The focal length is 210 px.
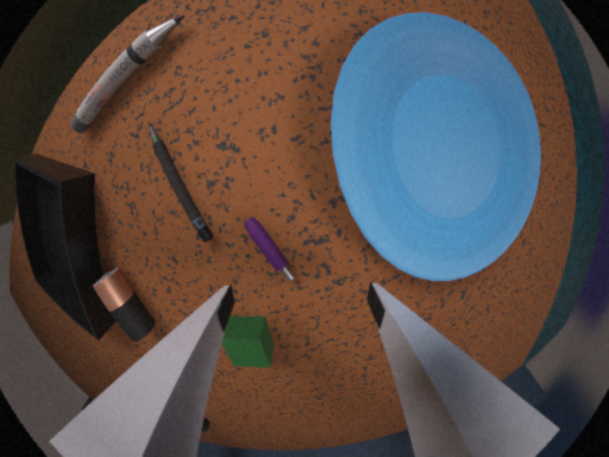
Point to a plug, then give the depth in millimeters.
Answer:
(268,248), 121 millimeters

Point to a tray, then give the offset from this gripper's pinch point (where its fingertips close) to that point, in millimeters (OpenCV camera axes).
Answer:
(74, 235), offset (-186, -29, -7)

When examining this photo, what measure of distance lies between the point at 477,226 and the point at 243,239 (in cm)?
16.1

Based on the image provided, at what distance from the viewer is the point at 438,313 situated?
0.501 ft

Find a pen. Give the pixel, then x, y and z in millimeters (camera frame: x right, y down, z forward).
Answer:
(180, 186), at (-74, -25, 112)

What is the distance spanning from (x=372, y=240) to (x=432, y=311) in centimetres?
10.9

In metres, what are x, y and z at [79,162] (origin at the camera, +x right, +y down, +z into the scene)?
(-0.202, -0.059, 0.108)

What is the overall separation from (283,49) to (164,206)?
0.406ft

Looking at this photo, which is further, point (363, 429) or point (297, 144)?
point (363, 429)

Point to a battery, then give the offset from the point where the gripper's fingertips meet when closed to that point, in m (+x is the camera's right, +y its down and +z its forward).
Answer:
(125,305), offset (-0.146, 0.029, 0.018)

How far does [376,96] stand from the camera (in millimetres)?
91

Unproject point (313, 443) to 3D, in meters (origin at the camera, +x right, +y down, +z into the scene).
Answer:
(0.018, 0.445, 0.283)

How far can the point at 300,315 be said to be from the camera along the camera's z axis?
0.15m

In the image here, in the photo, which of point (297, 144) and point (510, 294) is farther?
point (510, 294)

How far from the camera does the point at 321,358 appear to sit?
0.552 feet

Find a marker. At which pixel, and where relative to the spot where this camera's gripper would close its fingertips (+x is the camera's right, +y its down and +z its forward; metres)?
(121, 74), offset (-0.120, -0.137, -0.030)

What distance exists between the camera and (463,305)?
0.15 m

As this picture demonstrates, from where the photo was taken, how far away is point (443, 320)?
156mm

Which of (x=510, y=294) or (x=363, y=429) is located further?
(x=363, y=429)

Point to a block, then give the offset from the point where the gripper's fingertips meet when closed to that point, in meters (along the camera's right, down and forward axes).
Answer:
[249, 342], offset (-0.036, 0.043, 0.020)

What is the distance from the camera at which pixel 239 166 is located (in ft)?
0.38

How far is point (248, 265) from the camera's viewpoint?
13.6 centimetres

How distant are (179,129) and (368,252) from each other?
0.14 meters
